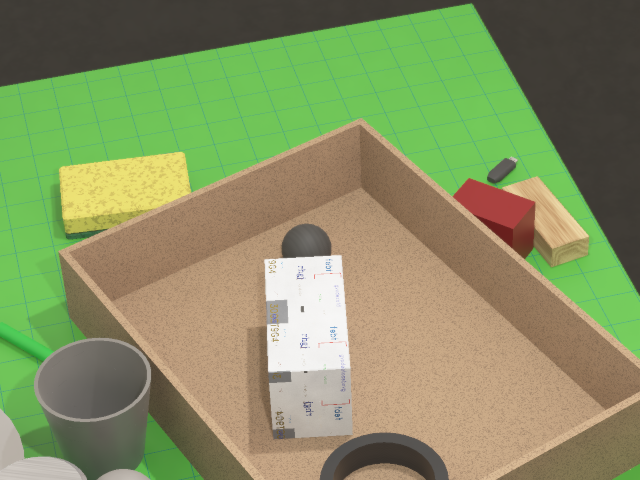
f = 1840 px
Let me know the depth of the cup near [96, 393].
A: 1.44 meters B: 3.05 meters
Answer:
A
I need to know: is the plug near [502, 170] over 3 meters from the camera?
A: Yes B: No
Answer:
B
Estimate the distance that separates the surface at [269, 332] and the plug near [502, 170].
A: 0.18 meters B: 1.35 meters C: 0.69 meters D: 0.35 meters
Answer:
D
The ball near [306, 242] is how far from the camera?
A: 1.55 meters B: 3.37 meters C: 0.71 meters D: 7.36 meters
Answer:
A
